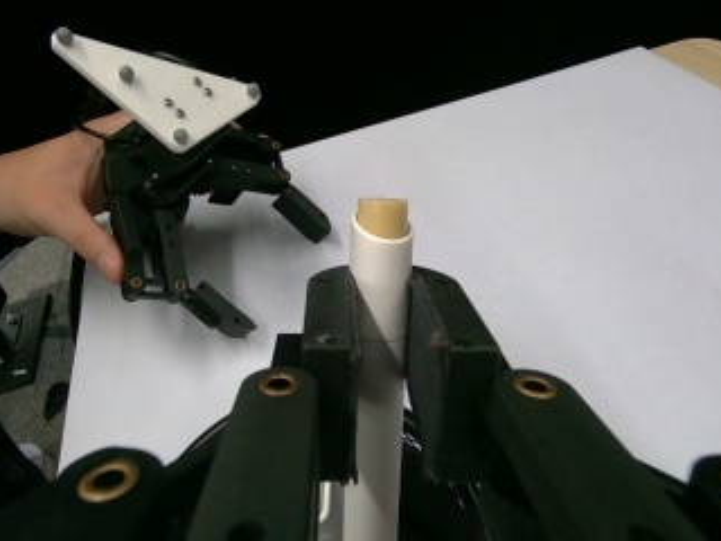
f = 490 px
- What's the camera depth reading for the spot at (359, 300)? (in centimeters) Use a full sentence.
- The picture puts the spot at (359, 300) at a depth of 9.5 centimetres.
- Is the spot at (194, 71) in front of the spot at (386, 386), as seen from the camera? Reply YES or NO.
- NO
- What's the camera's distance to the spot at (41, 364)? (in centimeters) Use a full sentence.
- The camera depth at the spot at (41, 364) is 112.1 centimetres.
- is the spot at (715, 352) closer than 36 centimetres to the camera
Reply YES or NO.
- YES
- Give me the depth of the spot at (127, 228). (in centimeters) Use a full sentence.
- The camera depth at the spot at (127, 228) is 24.9 centimetres.
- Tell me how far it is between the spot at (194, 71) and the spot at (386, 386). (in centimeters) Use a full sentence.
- Between the spot at (194, 71) and the spot at (386, 386), the distance is 19.9 centimetres.
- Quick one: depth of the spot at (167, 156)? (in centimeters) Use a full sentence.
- The distance from the camera to the spot at (167, 156) comes out to 25.6 centimetres.
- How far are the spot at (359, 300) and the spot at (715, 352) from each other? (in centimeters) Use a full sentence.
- The estimated distance from the spot at (715, 352) to the spot at (359, 300) is 23.0 centimetres.
